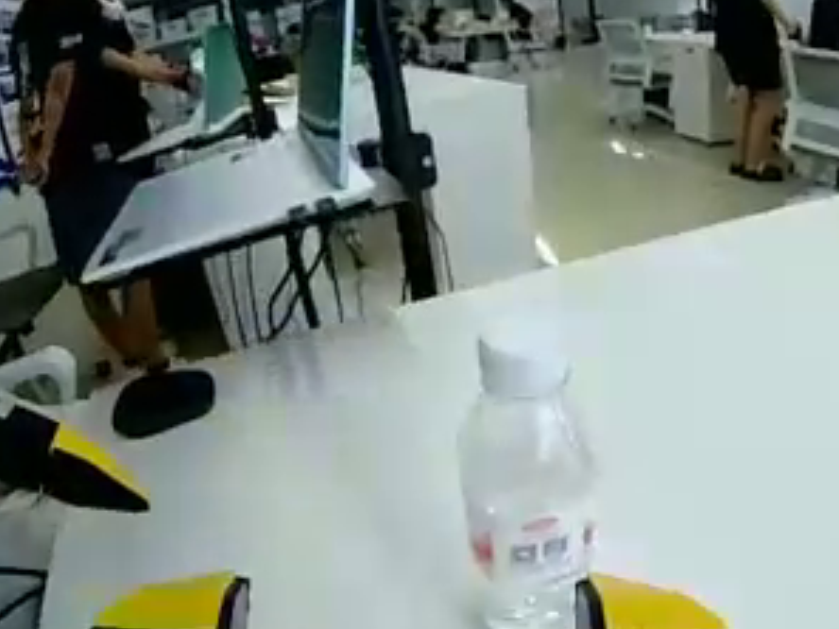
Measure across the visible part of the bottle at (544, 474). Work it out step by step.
Real span ≈ 5.3 cm
Edge pixels: (462, 485), (594, 468)
Apparent span = √((594 − 462)² + (485 − 468)²) = 133 px
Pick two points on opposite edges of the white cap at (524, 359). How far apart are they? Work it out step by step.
Real span ≈ 3.0 cm
Edge pixels: (480, 359), (565, 359)
Apparent span = 565 − 480 = 85 px
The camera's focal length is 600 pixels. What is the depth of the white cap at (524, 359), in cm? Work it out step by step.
Depth = focal length × real span ÷ apparent span = 600 × 3.0 ÷ 85 = 21.2 cm
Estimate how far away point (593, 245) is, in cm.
252.2
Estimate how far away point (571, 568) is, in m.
0.238
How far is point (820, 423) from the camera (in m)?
0.362
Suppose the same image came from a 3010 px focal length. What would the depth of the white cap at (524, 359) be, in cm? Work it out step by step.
Depth = focal length × real span ÷ apparent span = 3010 × 3.0 ÷ 85 = 106.2 cm
